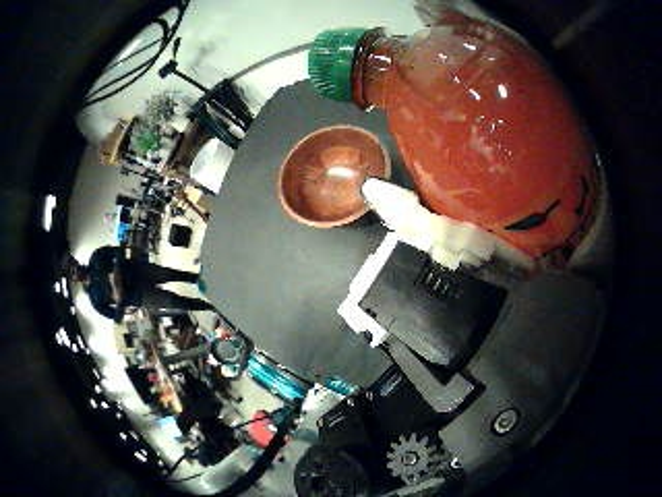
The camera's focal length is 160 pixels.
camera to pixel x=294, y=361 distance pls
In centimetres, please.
31.8 centimetres.
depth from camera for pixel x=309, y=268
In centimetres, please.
33.8 centimetres.
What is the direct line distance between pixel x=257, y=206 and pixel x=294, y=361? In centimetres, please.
40.6 centimetres.
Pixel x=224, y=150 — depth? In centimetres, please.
76.8 centimetres.
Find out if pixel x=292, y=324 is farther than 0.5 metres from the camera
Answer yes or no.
No.
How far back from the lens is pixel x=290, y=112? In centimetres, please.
44.3 centimetres.
